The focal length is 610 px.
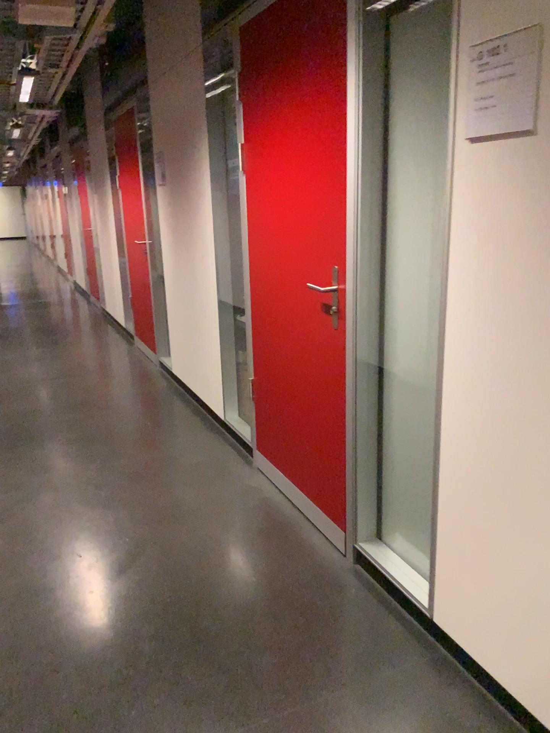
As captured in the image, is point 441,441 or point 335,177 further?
point 335,177

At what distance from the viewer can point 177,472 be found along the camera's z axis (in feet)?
10.5

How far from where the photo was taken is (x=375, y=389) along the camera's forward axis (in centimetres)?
218

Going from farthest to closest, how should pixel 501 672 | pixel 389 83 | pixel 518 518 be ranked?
pixel 389 83, pixel 501 672, pixel 518 518

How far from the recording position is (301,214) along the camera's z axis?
7.84ft

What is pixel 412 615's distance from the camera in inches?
79.0

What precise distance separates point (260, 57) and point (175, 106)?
1451 millimetres

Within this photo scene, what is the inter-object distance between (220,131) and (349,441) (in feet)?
5.99

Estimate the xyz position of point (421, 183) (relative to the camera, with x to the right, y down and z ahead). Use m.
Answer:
(0.44, -0.53, 1.84)

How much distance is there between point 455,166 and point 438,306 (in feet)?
1.37

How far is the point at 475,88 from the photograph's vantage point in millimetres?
1435

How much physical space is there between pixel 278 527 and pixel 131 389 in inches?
89.4

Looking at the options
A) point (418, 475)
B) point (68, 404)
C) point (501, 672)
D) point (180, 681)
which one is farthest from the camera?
point (68, 404)

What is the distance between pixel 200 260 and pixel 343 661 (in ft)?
8.05

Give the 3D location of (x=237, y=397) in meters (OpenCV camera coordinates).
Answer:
(-0.21, 0.23, 3.57)

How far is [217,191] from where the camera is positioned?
10.9 ft

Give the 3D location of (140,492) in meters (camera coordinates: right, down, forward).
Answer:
(-0.65, 0.65, 2.97)

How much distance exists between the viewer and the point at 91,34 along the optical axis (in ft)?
11.9

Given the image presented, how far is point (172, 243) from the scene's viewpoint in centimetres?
426

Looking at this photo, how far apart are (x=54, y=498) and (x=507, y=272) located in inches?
93.1

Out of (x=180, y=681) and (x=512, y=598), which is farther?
(x=180, y=681)

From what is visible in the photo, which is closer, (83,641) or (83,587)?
(83,641)

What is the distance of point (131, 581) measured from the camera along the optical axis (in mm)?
2277
